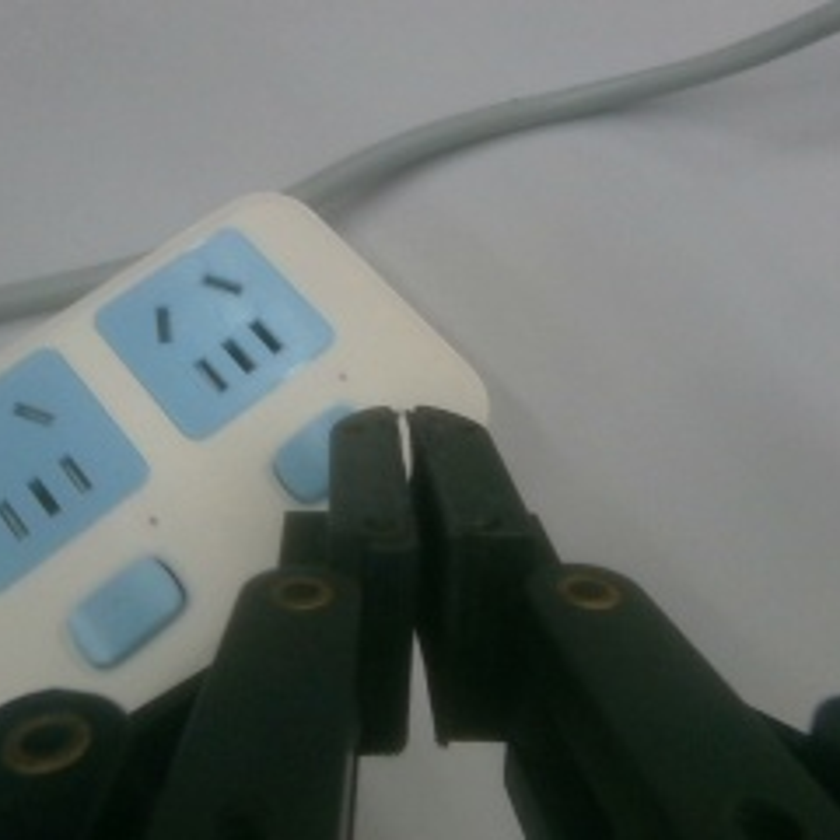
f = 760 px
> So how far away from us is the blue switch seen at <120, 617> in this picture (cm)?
approximately 12.2 centimetres
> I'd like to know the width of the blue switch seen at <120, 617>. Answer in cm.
approximately 1.1 centimetres
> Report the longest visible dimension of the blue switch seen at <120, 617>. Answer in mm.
approximately 18 millimetres
